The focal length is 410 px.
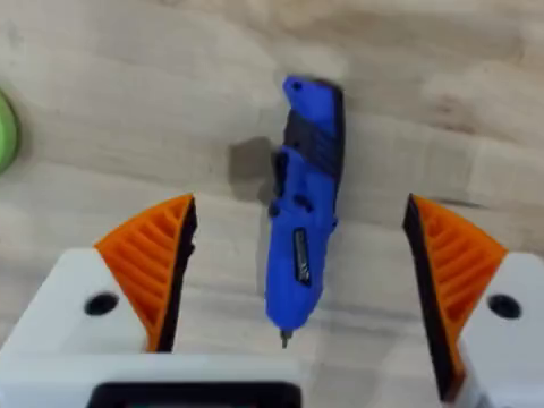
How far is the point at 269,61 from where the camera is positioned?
30.9 centimetres

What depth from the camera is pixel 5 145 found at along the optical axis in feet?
1.100

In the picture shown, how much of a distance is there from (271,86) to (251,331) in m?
0.230

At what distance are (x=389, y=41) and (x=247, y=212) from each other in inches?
7.06

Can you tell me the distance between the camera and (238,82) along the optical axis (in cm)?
31.5

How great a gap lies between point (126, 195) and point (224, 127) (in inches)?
4.17

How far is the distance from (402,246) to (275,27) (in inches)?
8.09

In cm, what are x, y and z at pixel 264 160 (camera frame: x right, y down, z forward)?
(-0.6, -3.5, 33.3)

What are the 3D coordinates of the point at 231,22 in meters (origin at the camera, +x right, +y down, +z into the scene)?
(-0.029, -0.134, 0.306)

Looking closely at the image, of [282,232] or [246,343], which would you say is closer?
[282,232]

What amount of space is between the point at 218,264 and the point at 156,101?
0.496ft

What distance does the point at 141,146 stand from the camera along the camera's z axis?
34.4 cm

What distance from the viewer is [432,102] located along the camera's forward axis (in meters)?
0.311

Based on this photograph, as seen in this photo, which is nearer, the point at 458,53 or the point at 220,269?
the point at 458,53

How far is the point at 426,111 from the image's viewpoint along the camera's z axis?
1.027ft

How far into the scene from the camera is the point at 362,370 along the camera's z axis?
0.413m

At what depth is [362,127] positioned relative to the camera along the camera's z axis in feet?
1.048

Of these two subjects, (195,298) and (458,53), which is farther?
(195,298)

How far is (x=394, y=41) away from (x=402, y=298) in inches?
8.66

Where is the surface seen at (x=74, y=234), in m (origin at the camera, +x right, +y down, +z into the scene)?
(-0.170, 0.026, 0.368)

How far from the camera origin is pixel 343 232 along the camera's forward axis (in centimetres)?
34.8
